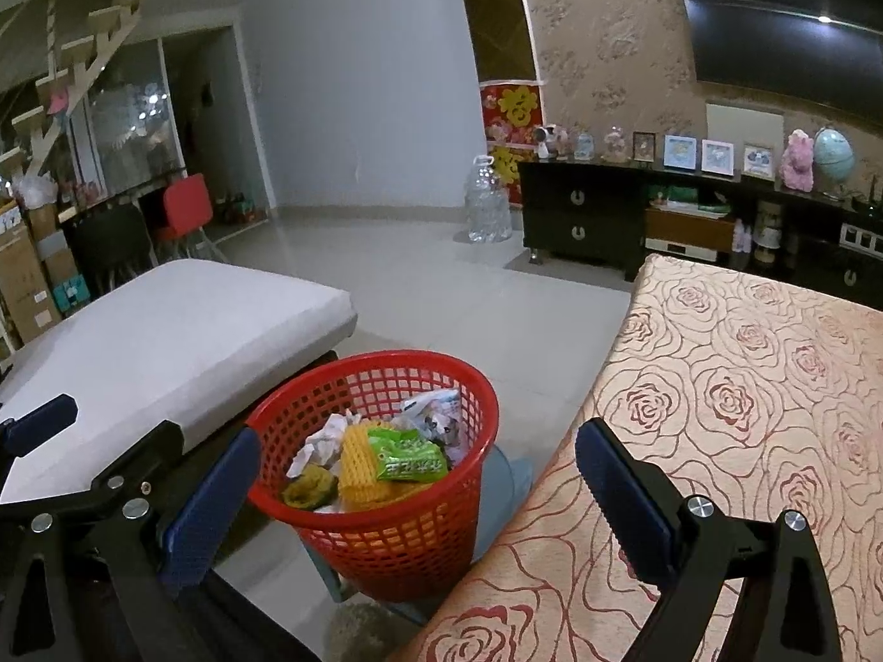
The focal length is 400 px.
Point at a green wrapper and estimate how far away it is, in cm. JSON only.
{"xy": [410, 460], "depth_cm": 29.7}
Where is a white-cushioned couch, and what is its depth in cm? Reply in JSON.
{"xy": [167, 332], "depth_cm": 57.3}
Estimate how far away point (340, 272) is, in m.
1.960
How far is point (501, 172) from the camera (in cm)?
197.4
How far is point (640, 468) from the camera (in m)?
0.079
